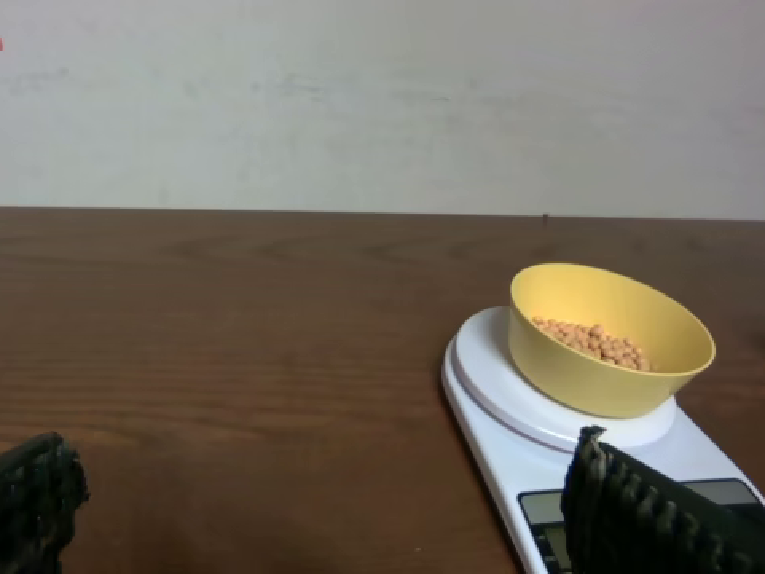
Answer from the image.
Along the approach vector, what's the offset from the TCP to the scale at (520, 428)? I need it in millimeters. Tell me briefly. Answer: 163 mm in the pointing direction.
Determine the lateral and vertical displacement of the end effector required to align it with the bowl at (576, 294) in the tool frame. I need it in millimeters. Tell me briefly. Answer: You'd move 176 mm right and 94 mm down.
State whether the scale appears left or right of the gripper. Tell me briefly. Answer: Right, that's it.
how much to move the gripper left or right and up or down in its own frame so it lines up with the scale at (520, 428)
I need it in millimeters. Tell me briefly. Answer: Shift 112 mm right and 133 mm down.
